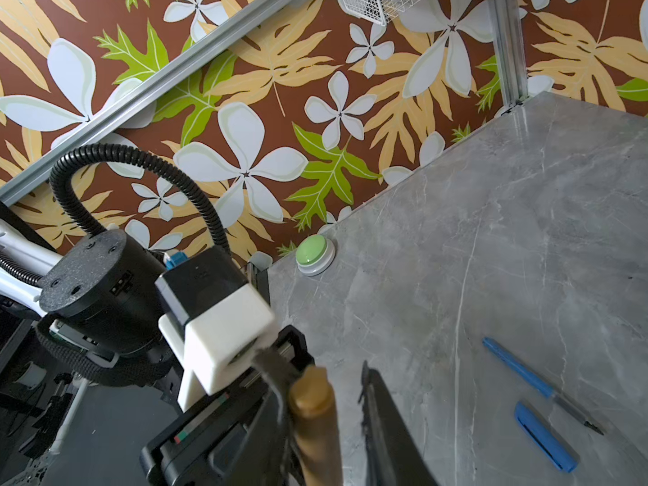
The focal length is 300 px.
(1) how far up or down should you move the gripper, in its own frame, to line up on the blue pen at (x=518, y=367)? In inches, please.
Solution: down 8.2 in
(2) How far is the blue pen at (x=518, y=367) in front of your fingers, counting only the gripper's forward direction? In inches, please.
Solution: 6.5 in
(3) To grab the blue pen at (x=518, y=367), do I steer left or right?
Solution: right
